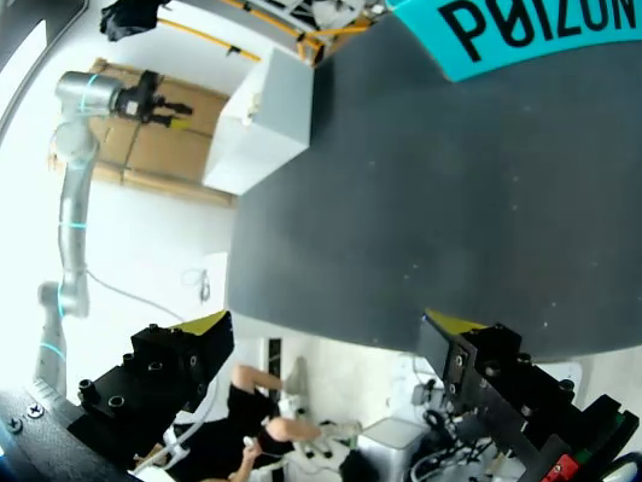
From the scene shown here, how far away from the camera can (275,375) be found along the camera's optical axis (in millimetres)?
1733

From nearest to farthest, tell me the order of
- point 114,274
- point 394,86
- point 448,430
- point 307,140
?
point 394,86 < point 307,140 < point 448,430 < point 114,274

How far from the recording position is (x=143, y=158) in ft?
3.883

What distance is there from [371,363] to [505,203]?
117.1cm

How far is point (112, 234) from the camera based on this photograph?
113.6 centimetres

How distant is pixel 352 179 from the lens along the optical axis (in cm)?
42.1

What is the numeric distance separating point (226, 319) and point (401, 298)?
10.15 inches

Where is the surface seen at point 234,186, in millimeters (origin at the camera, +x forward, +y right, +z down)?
(756, -270, -167)

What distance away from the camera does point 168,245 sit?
1.365m

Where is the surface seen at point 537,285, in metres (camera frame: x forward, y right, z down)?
(0.185, 0.215, 0.049)

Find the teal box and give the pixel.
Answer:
(520,1)

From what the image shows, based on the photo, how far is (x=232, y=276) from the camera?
2.519 feet

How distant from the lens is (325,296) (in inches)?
16.76

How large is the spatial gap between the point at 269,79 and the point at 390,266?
48.9 centimetres

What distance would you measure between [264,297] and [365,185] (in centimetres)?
35.4

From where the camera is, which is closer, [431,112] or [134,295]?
[431,112]

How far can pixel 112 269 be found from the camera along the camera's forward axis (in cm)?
111.9

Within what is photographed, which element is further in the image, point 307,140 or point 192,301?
point 192,301
